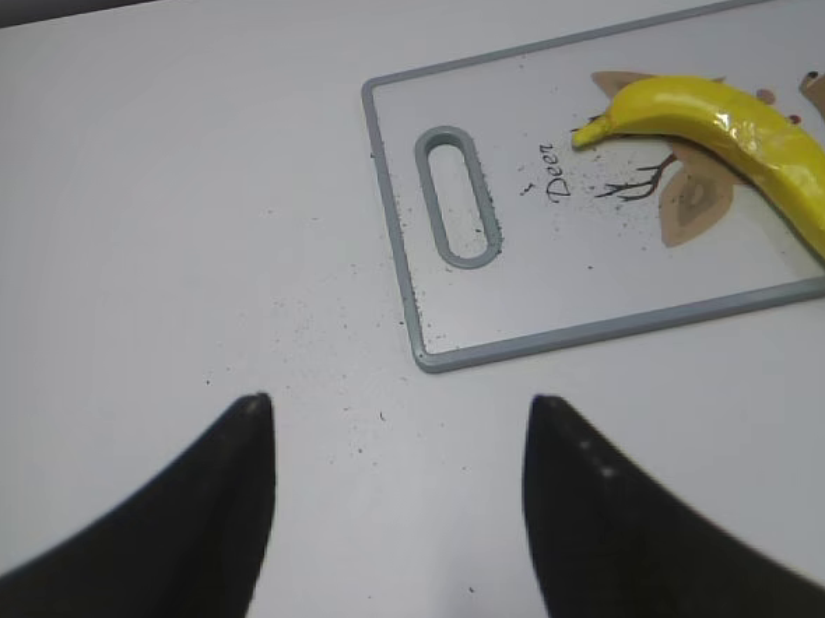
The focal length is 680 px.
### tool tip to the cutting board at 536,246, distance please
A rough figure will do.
0.31 m

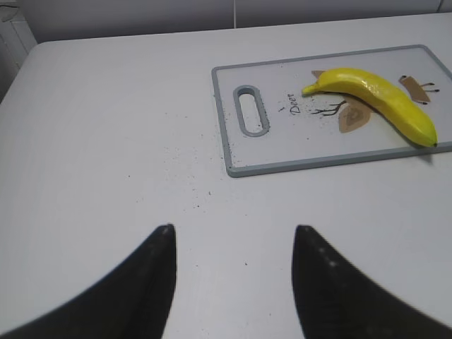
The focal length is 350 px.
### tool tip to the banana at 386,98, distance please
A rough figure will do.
0.42 m

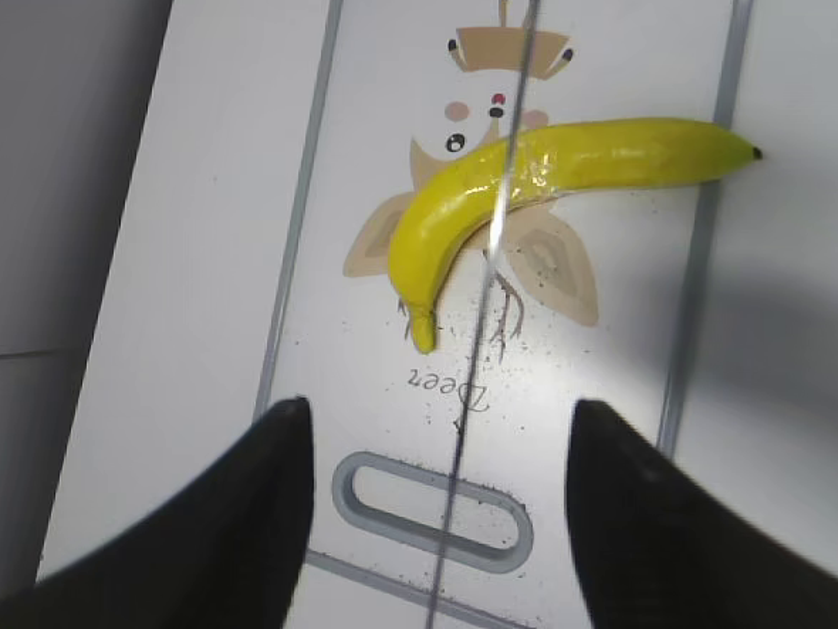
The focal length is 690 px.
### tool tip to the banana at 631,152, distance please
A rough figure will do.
0.23 m

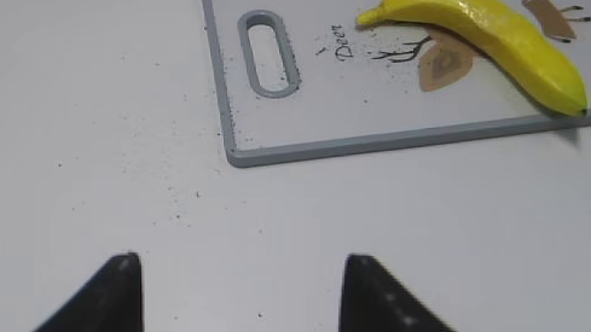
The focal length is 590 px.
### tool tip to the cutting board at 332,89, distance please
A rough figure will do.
0.37 m

